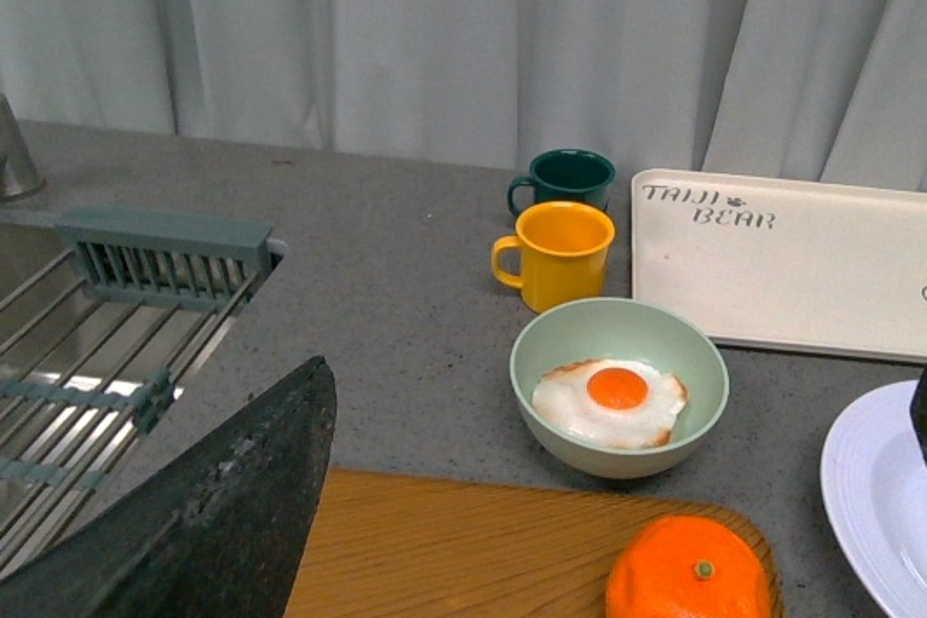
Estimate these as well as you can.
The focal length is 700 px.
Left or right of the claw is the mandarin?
Right.
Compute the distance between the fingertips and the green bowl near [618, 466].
29.5 cm.
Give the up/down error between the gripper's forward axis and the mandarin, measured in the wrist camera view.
Down by 20.5 cm.
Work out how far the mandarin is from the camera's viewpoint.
29.4 cm.
